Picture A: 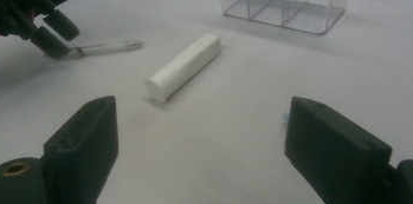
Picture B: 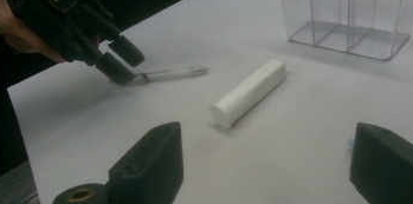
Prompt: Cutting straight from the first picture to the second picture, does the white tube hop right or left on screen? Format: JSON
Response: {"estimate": "right"}

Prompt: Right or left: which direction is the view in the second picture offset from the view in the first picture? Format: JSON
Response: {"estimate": "left"}

